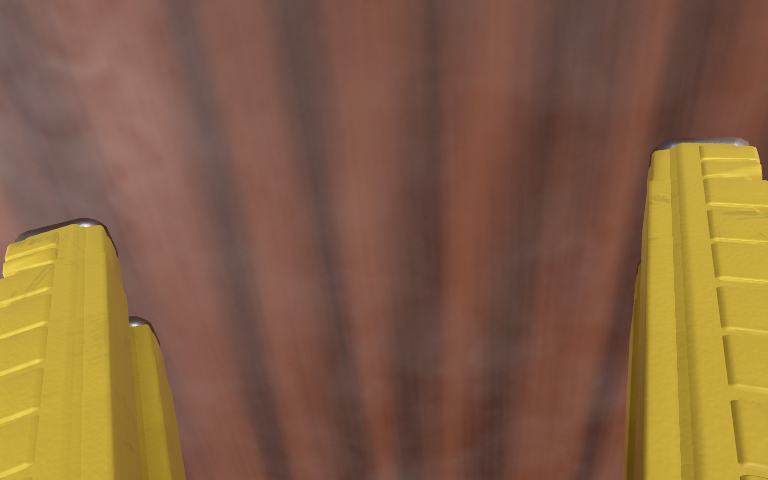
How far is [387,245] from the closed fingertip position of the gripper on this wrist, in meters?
0.11

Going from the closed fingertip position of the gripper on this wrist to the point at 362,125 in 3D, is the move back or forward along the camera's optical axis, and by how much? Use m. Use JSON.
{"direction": "forward", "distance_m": 0.080}

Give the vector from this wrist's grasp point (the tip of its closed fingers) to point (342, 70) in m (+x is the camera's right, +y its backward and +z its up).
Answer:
(-0.015, -0.068, 0.065)

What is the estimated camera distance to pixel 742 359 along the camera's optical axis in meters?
0.07

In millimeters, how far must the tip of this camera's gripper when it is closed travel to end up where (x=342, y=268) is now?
118

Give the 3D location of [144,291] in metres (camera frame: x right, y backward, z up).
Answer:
(-0.108, -0.267, -0.023)

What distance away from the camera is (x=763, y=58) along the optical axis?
8.50 inches

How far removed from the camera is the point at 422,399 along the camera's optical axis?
31.0 cm

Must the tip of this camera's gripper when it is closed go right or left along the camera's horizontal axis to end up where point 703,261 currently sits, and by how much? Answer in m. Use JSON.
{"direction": "right", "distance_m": 0.050}

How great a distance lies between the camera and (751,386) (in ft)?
0.23

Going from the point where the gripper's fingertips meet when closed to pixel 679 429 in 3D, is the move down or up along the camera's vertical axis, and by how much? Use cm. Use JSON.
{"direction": "down", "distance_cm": 1.9}

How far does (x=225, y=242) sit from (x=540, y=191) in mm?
134

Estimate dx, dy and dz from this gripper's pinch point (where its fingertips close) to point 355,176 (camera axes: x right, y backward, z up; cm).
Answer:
(-1.1, -9.1, 2.9)

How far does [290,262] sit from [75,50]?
0.11m

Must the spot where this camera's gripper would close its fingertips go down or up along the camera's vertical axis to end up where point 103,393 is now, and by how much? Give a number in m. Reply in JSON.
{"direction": "down", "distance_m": 0.019}

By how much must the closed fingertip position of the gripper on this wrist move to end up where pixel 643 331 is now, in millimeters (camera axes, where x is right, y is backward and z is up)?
(38, 60, -10)

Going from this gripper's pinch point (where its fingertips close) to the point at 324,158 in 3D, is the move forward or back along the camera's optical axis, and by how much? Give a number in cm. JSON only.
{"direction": "forward", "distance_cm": 8.7}

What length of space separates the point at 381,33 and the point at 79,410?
16.2cm

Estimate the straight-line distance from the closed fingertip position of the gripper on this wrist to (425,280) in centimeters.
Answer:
12.3

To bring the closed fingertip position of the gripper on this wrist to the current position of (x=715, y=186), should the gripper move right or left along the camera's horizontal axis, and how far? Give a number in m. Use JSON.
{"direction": "right", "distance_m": 0.061}
